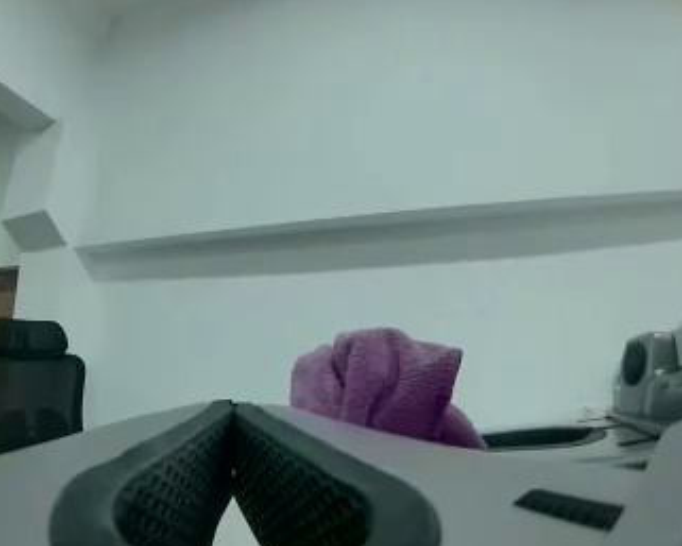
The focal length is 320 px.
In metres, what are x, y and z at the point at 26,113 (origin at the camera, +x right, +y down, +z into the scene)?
(-1.480, -0.801, 0.955)

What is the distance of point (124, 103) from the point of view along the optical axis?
1.270 meters

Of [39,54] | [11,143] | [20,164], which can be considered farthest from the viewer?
[11,143]

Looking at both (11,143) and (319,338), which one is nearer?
(319,338)

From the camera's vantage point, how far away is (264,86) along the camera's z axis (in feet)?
4.013

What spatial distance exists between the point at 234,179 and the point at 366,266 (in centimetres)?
60.1

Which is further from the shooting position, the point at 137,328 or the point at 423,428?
the point at 137,328

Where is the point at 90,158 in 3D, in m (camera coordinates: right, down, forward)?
(-1.236, -0.593, 1.228)

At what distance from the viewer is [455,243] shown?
1.229 meters

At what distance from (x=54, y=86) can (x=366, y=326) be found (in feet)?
6.209

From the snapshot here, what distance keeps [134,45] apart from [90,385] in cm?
196.2

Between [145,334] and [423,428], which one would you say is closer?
[423,428]

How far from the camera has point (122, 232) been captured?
1144 mm

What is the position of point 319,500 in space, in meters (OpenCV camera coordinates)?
(-0.002, 0.057, 0.074)

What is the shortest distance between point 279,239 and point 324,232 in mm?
179

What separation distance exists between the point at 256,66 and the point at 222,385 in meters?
1.391

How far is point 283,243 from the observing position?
1262 millimetres

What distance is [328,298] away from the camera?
4.009 ft

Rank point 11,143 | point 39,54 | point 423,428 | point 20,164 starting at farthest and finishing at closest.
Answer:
1. point 11,143
2. point 20,164
3. point 39,54
4. point 423,428

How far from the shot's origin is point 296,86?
47.78 inches

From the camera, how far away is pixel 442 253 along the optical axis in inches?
48.29

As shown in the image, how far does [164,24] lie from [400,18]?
1311 mm

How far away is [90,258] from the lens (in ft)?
4.155
